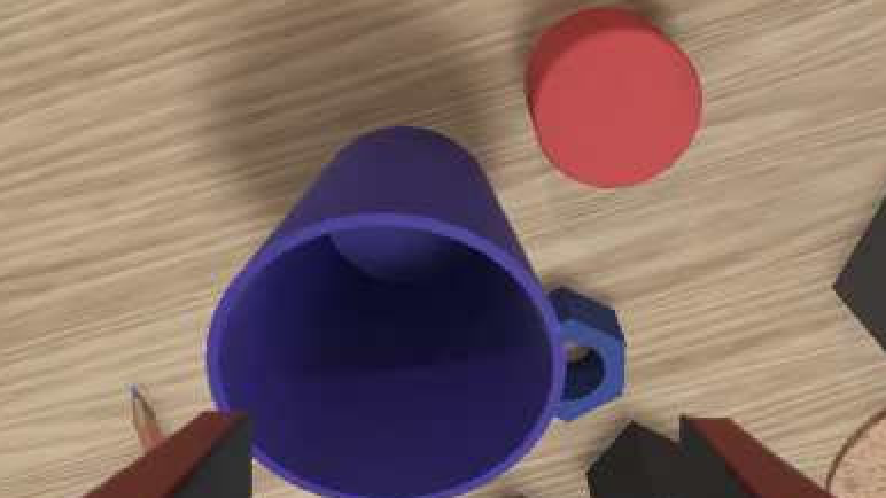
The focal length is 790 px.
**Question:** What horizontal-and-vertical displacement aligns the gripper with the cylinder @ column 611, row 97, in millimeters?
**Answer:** 41mm to the right, 64mm up

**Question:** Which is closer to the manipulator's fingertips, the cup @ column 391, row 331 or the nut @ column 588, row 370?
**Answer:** the cup

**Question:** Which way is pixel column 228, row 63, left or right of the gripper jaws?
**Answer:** left

